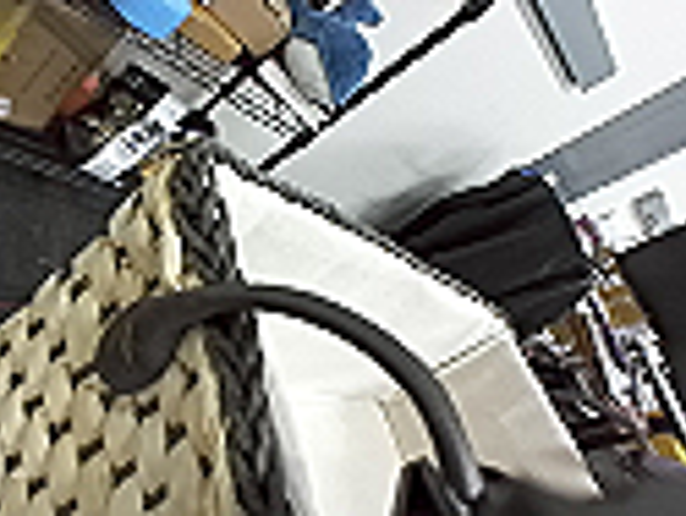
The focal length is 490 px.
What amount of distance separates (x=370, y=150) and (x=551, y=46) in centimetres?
66.0

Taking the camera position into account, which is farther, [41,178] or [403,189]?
[403,189]

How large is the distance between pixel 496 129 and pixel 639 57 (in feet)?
1.597

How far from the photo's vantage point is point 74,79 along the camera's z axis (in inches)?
36.48

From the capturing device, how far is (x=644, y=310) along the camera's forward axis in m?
1.969

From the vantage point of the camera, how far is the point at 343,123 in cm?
165.0

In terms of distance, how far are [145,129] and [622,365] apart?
6.233ft

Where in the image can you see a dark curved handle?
(332, 315)

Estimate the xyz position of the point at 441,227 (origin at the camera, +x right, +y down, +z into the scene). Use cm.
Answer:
(37.1, -11.3, 184.9)

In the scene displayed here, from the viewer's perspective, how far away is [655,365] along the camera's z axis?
2463 millimetres

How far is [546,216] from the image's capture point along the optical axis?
158.5 centimetres

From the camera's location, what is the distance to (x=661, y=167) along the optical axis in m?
2.241

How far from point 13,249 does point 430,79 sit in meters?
1.224

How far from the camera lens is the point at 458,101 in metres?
1.649

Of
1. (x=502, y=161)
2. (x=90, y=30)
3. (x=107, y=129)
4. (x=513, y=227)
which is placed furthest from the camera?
(x=502, y=161)

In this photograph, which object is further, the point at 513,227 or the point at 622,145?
the point at 622,145

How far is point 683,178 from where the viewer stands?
7.753 ft

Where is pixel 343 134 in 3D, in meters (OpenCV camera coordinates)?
(0.001, -0.423, 1.700)

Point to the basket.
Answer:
[74, 414]
